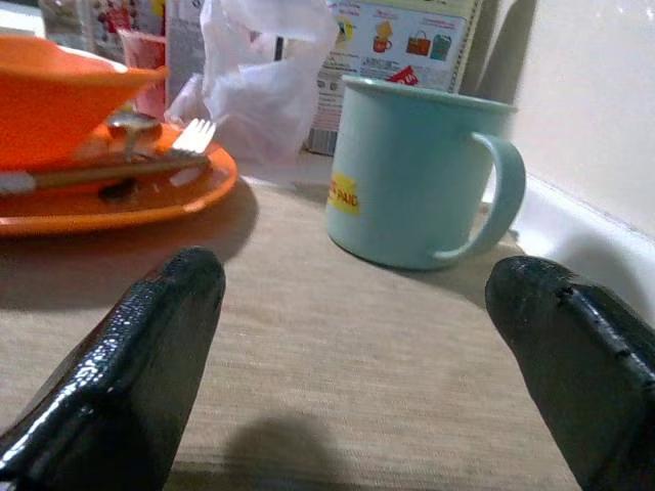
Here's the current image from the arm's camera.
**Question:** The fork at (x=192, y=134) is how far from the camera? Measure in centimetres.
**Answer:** 30.3 cm

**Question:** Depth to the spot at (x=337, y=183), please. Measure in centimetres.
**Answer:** 20.8 cm

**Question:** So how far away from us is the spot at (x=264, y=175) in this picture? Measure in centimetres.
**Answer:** 30.7 cm

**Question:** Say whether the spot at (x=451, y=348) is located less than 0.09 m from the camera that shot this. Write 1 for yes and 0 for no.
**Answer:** 0

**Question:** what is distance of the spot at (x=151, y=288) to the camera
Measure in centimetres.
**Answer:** 7.2 cm

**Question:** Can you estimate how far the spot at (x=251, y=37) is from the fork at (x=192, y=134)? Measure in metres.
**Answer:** 0.080 m

